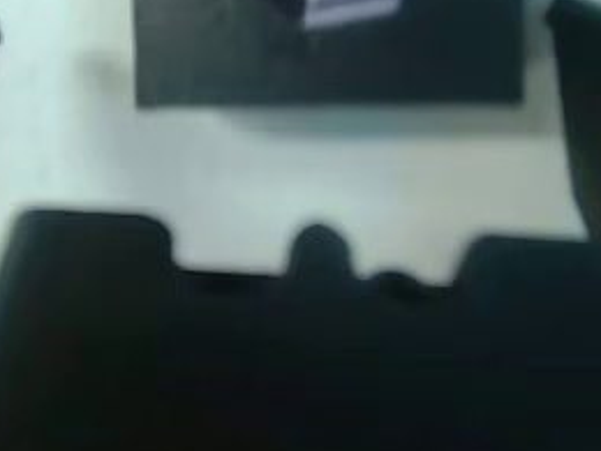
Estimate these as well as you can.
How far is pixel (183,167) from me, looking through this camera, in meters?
approx. 0.116 m
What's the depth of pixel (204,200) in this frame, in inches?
approx. 4.6 in
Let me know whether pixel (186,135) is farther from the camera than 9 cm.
yes
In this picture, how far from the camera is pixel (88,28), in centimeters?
approx. 11.2 cm
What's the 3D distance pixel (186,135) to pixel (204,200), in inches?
approx. 0.5 in
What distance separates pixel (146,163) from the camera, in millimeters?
approx. 116 mm
